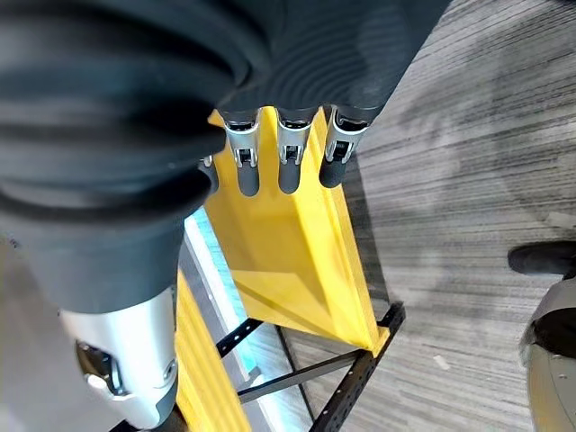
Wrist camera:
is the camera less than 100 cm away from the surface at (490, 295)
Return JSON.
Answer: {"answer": true}
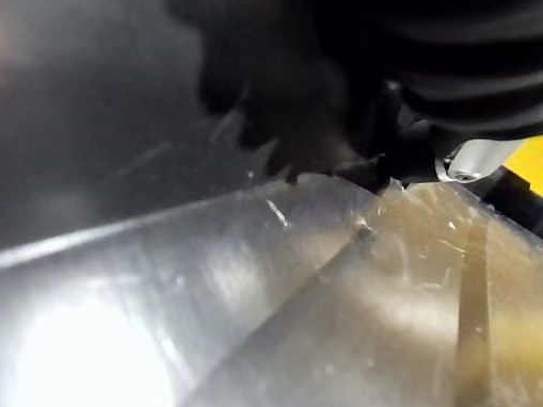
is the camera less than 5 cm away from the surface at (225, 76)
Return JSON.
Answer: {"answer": false}
